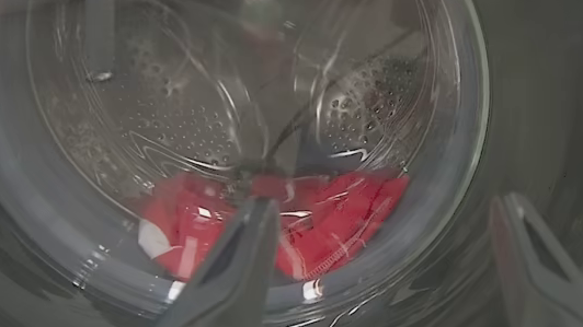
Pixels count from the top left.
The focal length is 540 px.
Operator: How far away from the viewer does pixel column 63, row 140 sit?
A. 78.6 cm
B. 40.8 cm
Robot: B.
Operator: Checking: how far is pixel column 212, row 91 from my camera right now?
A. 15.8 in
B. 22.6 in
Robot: A.
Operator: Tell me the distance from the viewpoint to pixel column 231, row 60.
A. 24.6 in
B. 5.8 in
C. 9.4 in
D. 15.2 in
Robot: D.
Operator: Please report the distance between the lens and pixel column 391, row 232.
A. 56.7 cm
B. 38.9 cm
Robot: B.
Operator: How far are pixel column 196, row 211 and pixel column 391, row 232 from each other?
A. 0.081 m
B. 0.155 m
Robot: B.
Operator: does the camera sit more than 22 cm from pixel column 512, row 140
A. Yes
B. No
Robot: A.
